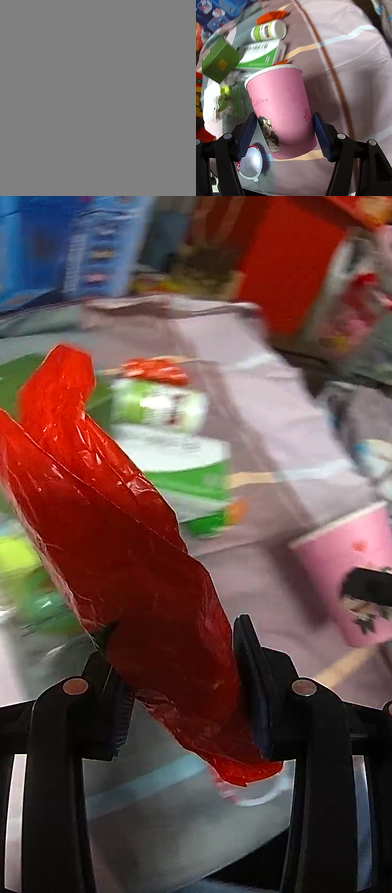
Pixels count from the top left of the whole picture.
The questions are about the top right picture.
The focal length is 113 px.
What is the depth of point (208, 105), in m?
0.33
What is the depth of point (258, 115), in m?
0.10
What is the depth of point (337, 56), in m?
0.20
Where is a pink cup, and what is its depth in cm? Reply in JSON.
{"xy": [280, 107], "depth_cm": 9.4}
